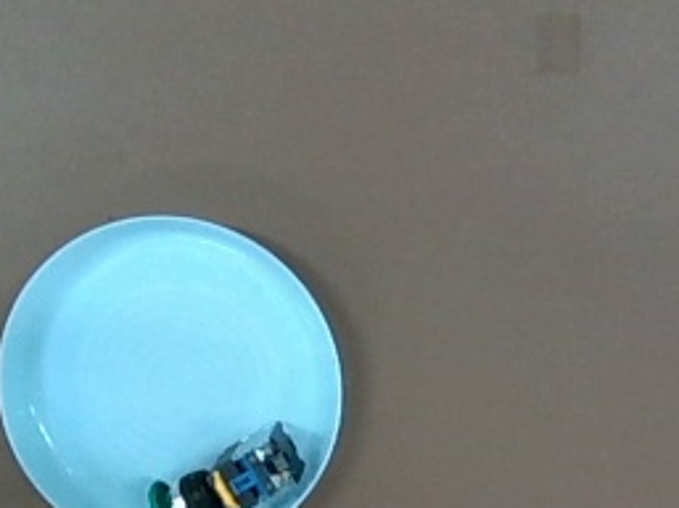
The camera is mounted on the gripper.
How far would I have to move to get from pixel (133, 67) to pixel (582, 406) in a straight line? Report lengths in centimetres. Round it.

About 30 centimetres.

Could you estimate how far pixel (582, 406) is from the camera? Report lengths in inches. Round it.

Estimated at 22 inches.

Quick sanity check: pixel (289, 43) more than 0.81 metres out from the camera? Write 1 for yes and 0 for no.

0

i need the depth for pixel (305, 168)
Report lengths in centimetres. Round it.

55 centimetres.

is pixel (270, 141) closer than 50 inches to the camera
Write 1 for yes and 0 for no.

1

